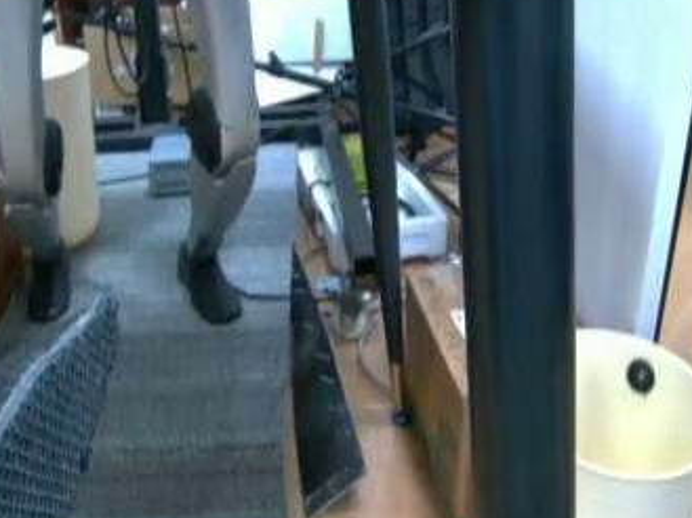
Estimate the distance from the camera to the table leg located at column 507, row 266. Spell it out.

Twenty-eight centimetres.

How far off is the point at column 156, row 354 from whoever took this picture? Spell it out.

One hundred eleven centimetres.

How far is the point at column 442, row 194 from me, looking through this camera? Spell it out.

One hundred seventy-four centimetres.

